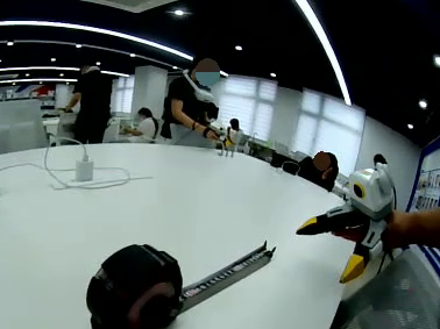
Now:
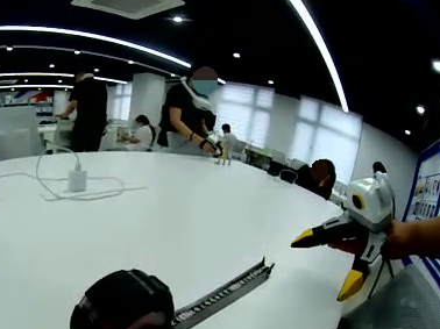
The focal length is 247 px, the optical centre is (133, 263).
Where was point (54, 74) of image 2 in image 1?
[55, 68]
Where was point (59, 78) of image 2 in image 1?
[61, 72]
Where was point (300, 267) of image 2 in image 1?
[304, 255]
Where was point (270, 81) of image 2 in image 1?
[273, 74]
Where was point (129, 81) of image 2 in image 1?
[131, 74]
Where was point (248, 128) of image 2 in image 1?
[251, 121]
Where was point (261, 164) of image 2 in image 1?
[264, 156]
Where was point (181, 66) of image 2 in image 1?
[183, 59]
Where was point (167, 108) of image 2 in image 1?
[169, 100]
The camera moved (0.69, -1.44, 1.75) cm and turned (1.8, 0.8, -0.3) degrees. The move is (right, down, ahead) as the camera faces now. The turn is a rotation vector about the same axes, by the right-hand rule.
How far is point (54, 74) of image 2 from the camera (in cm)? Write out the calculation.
In image 1: (55, 68)
Lens distortion: too large to triangulate
Estimated depth ≈ 467.5 cm
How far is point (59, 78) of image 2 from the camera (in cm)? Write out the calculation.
In image 1: (61, 72)
Lens distortion: too large to triangulate
Estimated depth ≈ 499.2 cm
